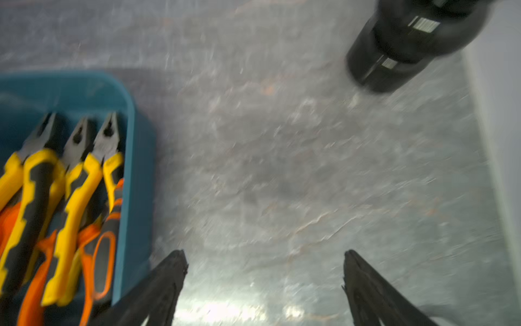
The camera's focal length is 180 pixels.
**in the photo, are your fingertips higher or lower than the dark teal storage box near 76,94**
Lower

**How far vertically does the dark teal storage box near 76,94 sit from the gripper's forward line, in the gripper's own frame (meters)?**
Up by 0.056 meters

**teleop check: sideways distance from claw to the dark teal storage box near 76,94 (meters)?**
Left by 0.212 meters

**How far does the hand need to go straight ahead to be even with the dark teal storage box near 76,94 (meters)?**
~0.151 meters

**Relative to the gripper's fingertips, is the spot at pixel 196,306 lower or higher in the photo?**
Lower

